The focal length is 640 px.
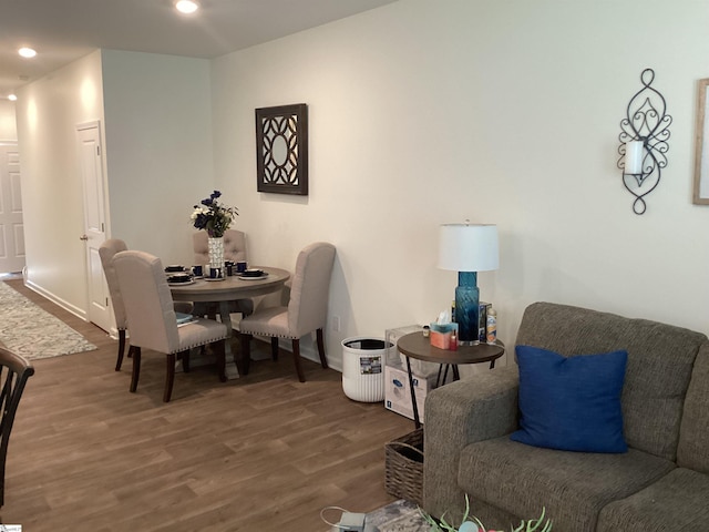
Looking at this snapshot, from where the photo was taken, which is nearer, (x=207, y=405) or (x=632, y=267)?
(x=632, y=267)

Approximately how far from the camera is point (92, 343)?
5551mm

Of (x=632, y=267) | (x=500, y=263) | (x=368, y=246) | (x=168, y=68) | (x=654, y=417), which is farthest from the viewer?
(x=168, y=68)

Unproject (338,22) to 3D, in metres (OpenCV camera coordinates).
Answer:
(-0.11, -1.69, 4.43)

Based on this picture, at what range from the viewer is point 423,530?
2.64 m

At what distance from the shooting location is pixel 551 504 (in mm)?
2131

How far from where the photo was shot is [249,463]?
3.26m

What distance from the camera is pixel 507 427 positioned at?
2641 millimetres

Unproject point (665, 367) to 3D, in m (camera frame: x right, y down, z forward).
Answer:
(1.20, 0.39, 2.46)

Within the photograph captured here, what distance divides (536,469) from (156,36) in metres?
4.18

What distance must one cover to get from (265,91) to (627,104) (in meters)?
3.15

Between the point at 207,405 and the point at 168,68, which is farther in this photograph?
the point at 168,68

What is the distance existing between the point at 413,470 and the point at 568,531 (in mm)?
858

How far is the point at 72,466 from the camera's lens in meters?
3.25

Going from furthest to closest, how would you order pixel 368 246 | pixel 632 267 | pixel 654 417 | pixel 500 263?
pixel 368 246
pixel 500 263
pixel 632 267
pixel 654 417

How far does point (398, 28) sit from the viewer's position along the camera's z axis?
3969mm

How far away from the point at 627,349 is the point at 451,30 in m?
2.06

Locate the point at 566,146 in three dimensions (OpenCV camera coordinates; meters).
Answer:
(1.04, -0.58, 3.12)

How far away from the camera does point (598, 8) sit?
9.60ft

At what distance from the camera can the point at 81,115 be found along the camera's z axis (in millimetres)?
5859

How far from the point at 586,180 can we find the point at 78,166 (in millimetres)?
4829

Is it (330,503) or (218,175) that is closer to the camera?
(330,503)

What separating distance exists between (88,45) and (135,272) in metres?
2.31
